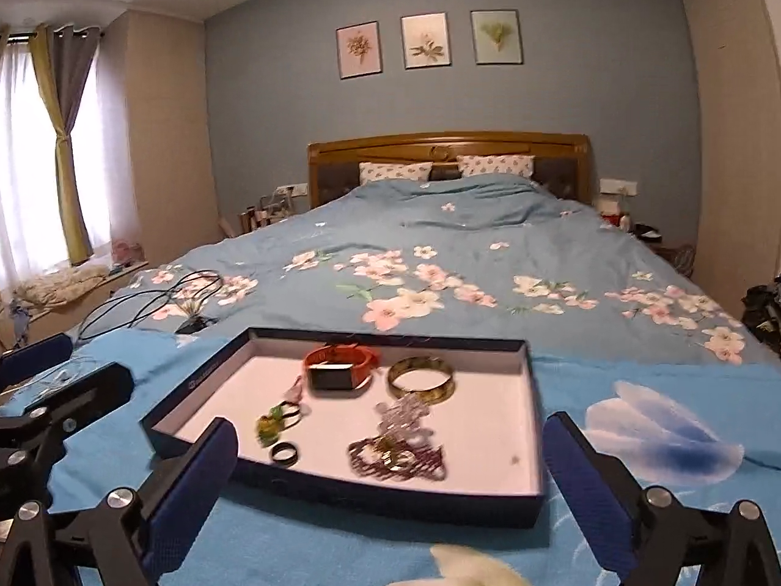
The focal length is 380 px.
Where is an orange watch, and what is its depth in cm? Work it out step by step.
Position in the image: (336, 368)
Edge pixels: (305, 367), (374, 367)
Span in the image = 374 - 305 = 69 px
Actual span ≈ 6.4 cm
Depth = focal length · actual span / span in the image = 380 · 6.4 / 69 = 35.2 cm
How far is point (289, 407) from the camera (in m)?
0.316
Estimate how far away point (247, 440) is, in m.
0.278
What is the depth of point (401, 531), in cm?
19.7
